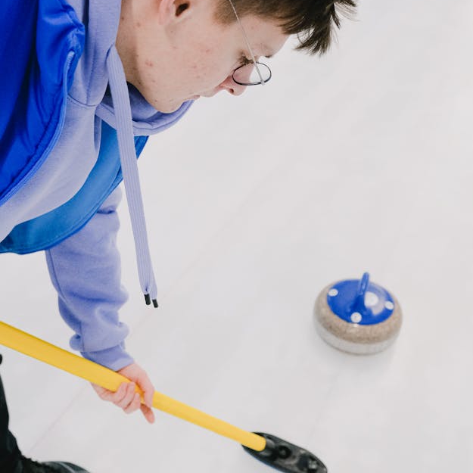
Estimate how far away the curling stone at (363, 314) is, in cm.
138.7
